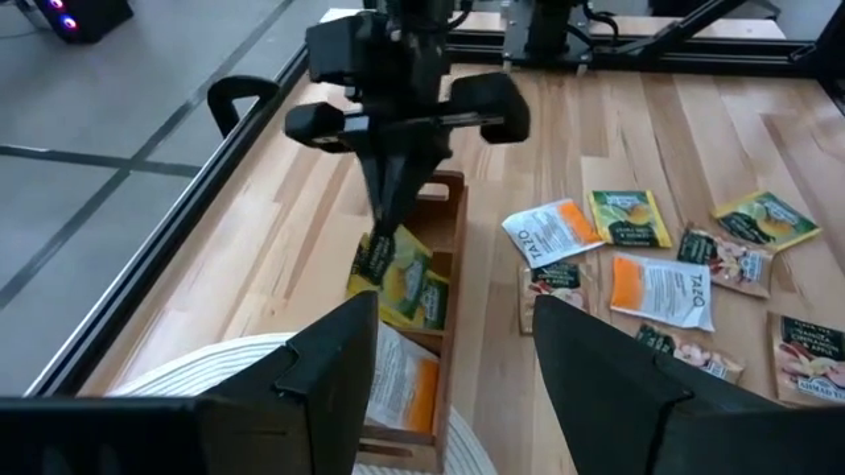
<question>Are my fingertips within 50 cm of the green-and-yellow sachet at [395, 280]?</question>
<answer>yes</answer>
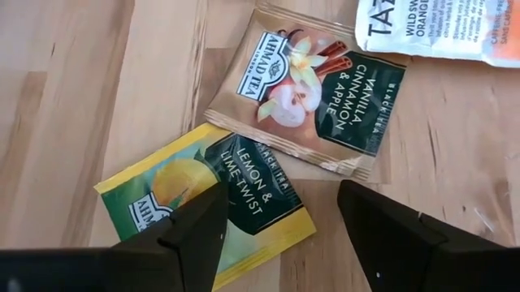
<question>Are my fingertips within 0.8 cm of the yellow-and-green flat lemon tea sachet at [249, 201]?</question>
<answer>no</answer>
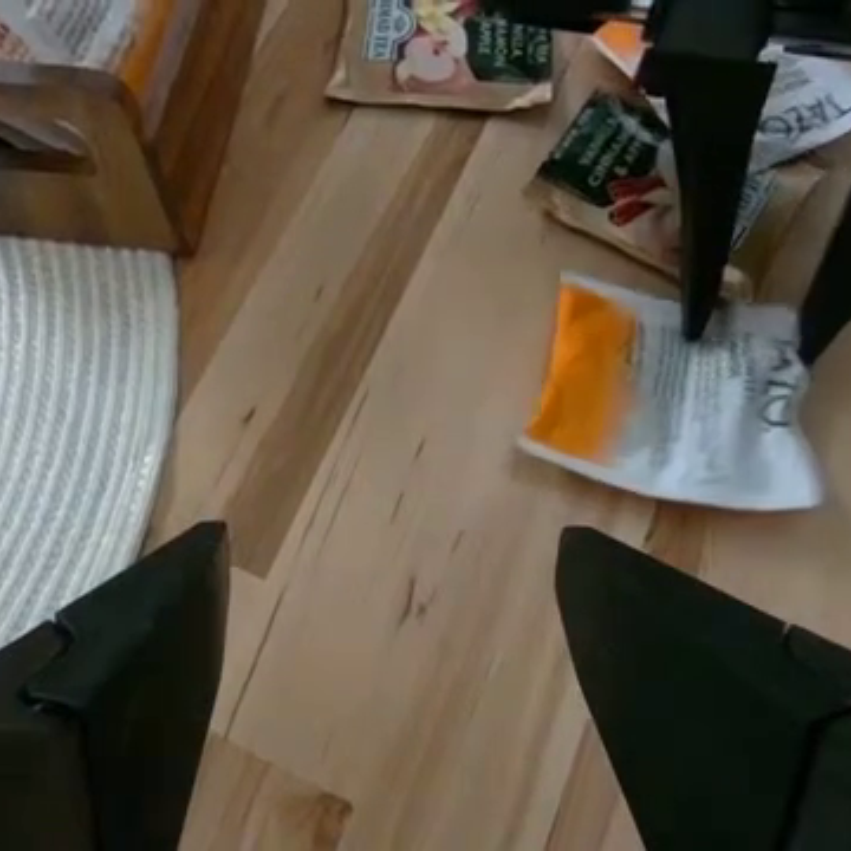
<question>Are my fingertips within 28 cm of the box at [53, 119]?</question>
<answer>yes</answer>
